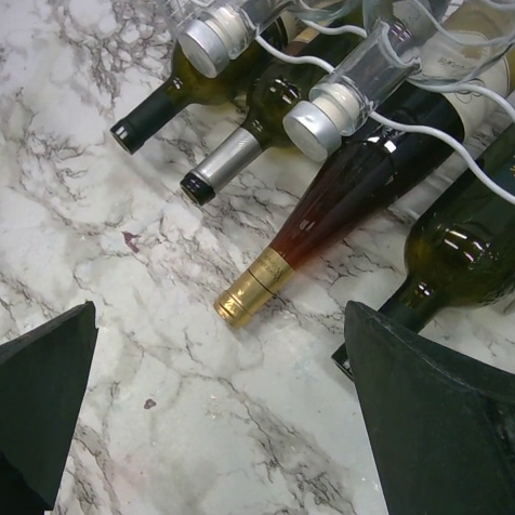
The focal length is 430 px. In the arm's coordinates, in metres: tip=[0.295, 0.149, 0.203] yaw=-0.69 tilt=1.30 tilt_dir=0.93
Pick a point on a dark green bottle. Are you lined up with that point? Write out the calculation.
Dark green bottle: at (473, 247)
Going straight down, the gripper lands at: (275, 387)
Gap right in the picture ~ 0.134 m
Gap up in the picture ~ 0.069 m
Picture right, in the arm's axes = (cos(yaw), sin(yaw)) = (cos(-0.69), sin(-0.69)) = (0.771, -0.637)
Picture up, in the arm's axes = (-sin(yaw), cos(yaw)) = (0.637, 0.771)
Move = gap right * picture right + gap up * picture up = 0.134 * (0.771, -0.637) + 0.069 * (0.637, 0.771) = (0.147, -0.032) m
Goal = tip + move = (0.295, 0.149) + (0.147, -0.032) = (0.442, 0.117) m
Length of the move = sqrt(0.147**2 + (-0.032)**2) = 0.150 m
Lined up (within 0.02 m)? 0.150 >= 0.02, so no
